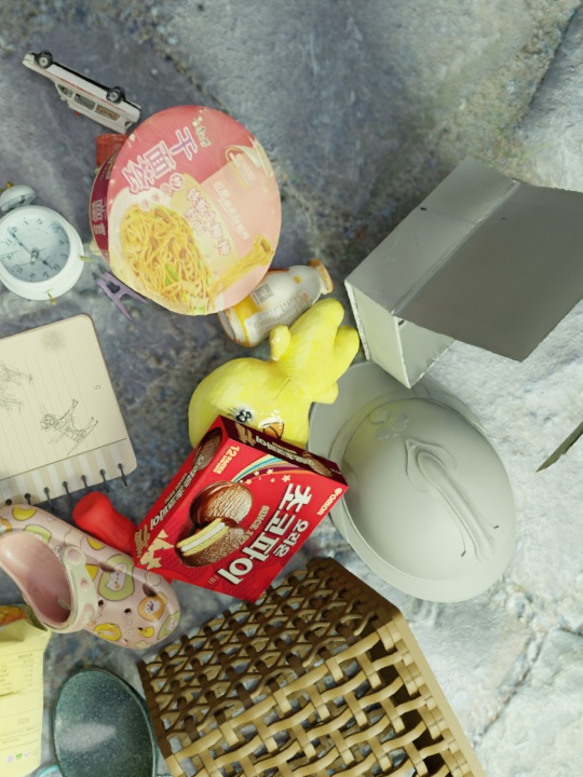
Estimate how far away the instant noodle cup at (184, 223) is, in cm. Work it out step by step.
Opposite edges: (187, 105), (187, 316)
Actual size: about 18.8 cm
Size in pixels = 316 - 105 = 211 px
Focal length: about 990 px
Distance from the camera = focal length * actual size / size in pixels = 990 * 18.8 / 211 = 88.2 cm
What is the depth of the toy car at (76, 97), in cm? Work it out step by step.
Opposite edges: (22, 61), (139, 120)
Actual size: about 12.0 cm
Size in pixels = sqrt((139 - 22)^2 + (120 - 61)^2) = 131 px
Distance from the camera = focal length * actual size / size in pixels = 990 * 12.0 / 131 = 90.7 cm
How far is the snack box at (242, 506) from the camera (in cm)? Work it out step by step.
Opposite edges: (281, 440), (179, 581)
Actual size: about 15.6 cm
Size in pixels = sqrt((281 - 179)^2 + (581 - 440)^2) = 174 px
Distance from the camera = focal length * actual size / size in pixels = 990 * 15.6 / 174 = 88.8 cm
